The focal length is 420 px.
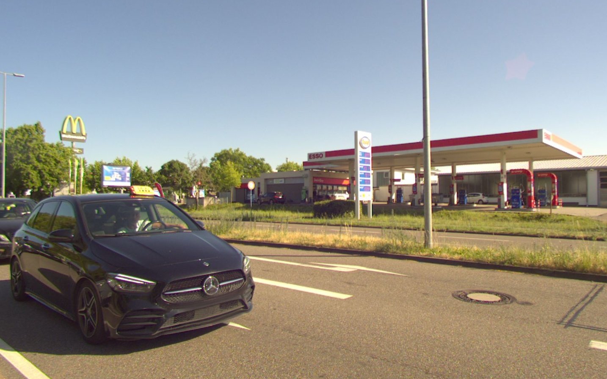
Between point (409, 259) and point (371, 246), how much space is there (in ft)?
3.87

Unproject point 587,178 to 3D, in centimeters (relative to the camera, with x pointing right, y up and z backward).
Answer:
(3271, 124, -4790)

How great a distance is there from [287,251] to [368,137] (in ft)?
73.4

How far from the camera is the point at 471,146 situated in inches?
1334

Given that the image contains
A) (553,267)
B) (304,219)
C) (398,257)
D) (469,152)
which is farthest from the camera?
(469,152)

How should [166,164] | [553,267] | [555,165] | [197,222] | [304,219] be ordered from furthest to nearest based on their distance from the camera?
1. [166,164]
2. [555,165]
3. [304,219]
4. [553,267]
5. [197,222]

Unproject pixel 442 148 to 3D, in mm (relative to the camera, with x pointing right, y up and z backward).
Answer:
(11815, 3386, -35504)

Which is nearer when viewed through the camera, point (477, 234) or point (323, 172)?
point (477, 234)

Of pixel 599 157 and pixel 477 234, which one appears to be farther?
pixel 599 157

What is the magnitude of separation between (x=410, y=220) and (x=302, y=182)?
1132 inches

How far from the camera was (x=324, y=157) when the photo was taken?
44355 millimetres

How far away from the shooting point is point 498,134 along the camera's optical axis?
32.4m

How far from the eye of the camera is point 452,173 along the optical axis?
195ft

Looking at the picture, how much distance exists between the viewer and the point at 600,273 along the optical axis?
22.8 feet

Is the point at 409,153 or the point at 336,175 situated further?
the point at 336,175

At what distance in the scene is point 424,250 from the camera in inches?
376

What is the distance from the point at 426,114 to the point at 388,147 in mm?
29790

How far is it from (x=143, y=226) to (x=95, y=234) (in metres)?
1.57

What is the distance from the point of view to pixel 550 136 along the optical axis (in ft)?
105

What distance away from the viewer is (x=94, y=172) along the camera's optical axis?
7745cm

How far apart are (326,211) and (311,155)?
14.0 metres

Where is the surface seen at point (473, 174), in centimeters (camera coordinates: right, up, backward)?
(2293, 201, -5658)

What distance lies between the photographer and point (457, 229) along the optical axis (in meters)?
21.7
